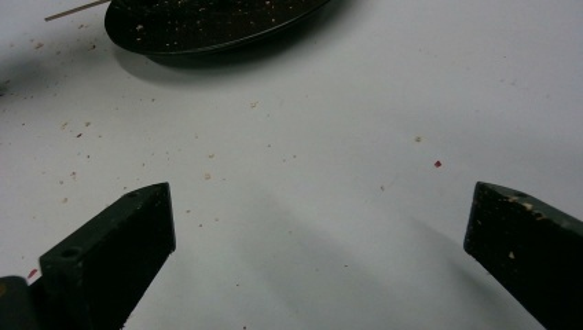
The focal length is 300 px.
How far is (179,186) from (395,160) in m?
0.104

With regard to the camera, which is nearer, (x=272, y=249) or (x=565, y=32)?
(x=272, y=249)

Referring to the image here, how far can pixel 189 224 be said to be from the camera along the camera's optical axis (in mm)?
135

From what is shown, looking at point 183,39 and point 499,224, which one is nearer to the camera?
point 499,224

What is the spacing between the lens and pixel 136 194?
0.259 ft

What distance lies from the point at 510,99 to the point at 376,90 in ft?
0.206

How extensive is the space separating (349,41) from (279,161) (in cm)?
10.0

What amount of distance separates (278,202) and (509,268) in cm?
8.5

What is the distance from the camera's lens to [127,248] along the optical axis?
0.066 m

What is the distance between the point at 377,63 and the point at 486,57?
0.186 ft

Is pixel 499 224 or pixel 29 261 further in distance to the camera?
pixel 29 261

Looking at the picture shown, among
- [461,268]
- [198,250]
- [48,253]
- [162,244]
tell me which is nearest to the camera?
[48,253]

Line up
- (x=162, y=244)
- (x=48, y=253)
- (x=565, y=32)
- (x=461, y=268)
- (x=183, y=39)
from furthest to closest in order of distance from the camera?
(x=183, y=39) → (x=565, y=32) → (x=461, y=268) → (x=162, y=244) → (x=48, y=253)

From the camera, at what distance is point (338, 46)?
0.627ft

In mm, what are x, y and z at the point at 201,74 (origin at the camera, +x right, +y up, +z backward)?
(-61, 61, -202)

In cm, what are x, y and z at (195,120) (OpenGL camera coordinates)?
(-5.6, 2.6, -17.6)

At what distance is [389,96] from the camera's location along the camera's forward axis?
6.18 inches

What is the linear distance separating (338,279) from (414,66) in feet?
0.408

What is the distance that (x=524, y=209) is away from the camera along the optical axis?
0.065m

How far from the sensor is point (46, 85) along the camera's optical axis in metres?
0.234

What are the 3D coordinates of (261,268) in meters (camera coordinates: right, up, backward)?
(-0.011, -0.041, -0.117)

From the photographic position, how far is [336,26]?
0.205 meters

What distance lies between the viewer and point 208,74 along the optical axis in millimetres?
200
